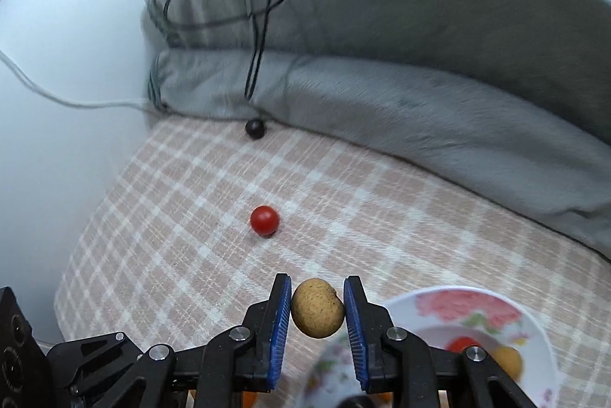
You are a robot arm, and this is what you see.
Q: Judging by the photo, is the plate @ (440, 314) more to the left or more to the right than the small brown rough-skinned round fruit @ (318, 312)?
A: right
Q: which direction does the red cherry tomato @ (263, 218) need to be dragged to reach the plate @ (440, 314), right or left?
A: right
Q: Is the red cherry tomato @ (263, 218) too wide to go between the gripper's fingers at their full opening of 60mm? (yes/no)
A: no
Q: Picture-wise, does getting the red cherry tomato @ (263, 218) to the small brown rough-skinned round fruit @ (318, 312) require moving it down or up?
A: down
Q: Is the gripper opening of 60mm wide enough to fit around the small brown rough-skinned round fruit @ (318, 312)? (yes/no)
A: yes
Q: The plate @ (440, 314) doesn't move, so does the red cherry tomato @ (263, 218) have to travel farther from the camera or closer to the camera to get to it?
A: closer
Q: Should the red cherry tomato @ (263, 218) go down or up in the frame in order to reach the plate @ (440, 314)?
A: down
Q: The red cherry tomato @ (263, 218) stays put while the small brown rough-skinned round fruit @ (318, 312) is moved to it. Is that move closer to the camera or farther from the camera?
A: farther
